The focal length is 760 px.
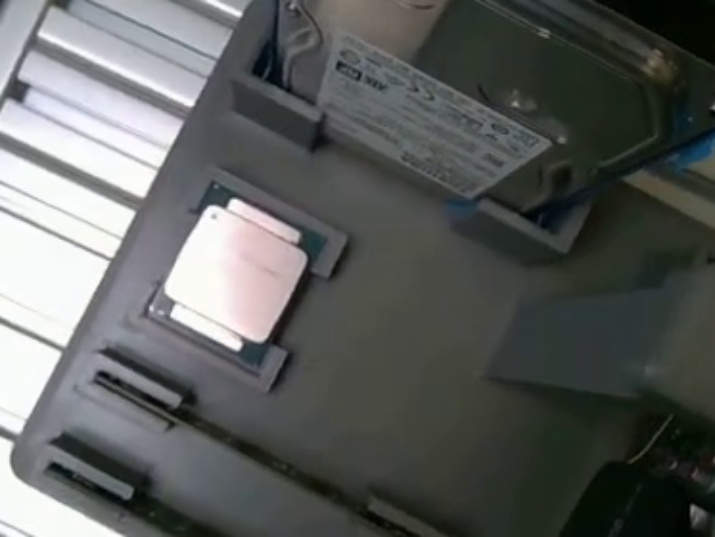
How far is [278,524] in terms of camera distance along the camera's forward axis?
27.4cm

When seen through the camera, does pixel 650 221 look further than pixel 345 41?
Yes

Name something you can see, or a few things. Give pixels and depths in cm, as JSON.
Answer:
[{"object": "ram", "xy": [269, 459], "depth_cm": 27.0}]

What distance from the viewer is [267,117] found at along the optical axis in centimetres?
27.3

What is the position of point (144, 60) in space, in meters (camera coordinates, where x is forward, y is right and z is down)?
(0.294, -0.083, -0.081)

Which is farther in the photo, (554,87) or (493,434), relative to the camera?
(493,434)

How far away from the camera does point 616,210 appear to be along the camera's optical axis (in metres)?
0.305

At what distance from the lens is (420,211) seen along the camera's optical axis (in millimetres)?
293

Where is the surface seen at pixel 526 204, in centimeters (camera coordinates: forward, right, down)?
(25.1, 5.3, -2.0)

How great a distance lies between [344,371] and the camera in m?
0.283

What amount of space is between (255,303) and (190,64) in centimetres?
10.2

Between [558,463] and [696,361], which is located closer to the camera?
[696,361]

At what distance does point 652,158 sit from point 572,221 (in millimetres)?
73

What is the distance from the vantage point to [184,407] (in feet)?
0.897

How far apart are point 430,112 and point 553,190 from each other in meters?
0.045

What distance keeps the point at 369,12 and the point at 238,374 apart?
13.9 cm

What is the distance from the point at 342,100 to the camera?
24.0 cm

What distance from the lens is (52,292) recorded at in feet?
0.921
